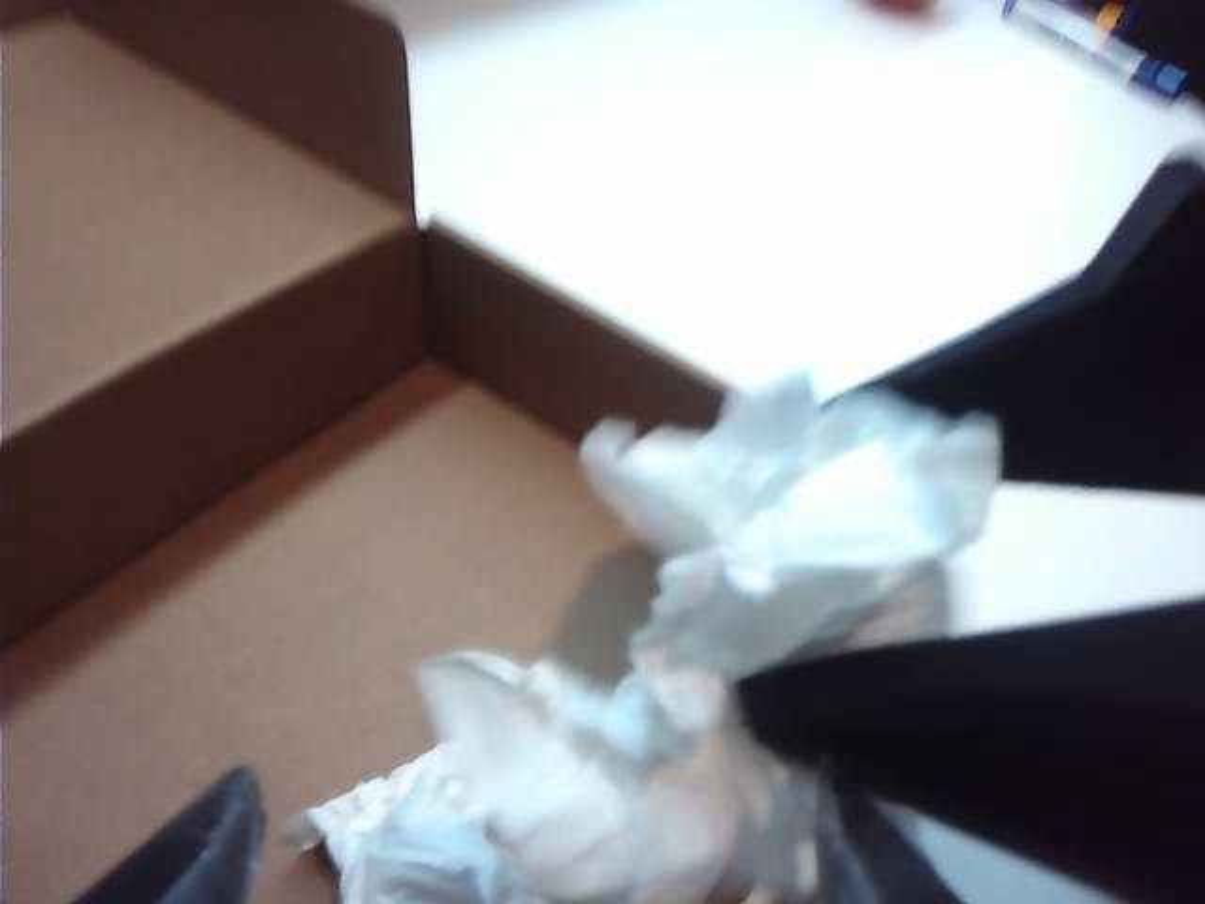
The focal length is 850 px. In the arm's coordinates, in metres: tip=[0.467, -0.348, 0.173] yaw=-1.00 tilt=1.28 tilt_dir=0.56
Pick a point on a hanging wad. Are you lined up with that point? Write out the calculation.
Hanging wad: pixel (812, 511)
Going straight down, the gripper lands: below the picture
Offset right in the picture ≈ 0.034 m
Offset up in the picture ≈ 0.039 m
Picture right, in the arm's axes = (cos(yaw), sin(yaw)) = (cos(-1.00), sin(-1.00)) = (0.540, -0.841)
Picture up, in the arm's axes = (-sin(yaw), cos(yaw)) = (0.841, 0.540)
Move = offset right · picture right + offset up · picture up = 0.034 · (0.540, -0.841) + 0.039 · (0.841, 0.540) = (0.051, -0.008) m
New position = tip + move = (0.467, -0.348) + (0.051, -0.008) = (0.518, -0.356) m
Distance to move = √(0.051² + (-0.008)²) = 0.052 m
Lined up (within 0.02 m)? 0.052 ≥ 0.02, so no
